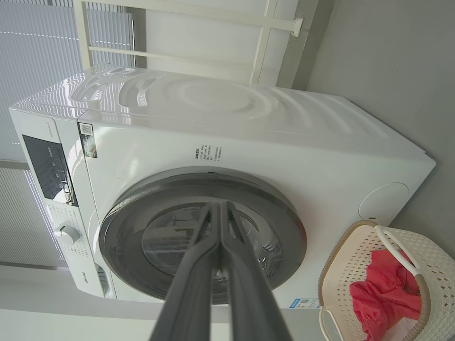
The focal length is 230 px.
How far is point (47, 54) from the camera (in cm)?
111.4
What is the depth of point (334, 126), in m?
0.506
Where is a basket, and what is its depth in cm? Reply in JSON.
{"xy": [447, 288], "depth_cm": 31.5}
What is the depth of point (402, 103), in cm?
55.3
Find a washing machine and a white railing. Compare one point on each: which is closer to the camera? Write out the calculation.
Washing machine: at (150, 142), depth ≈ 41.5 cm
White railing: at (264, 20), depth ≈ 101.1 cm
Depths: 41.5 < 101.1
Closer to the camera: washing machine
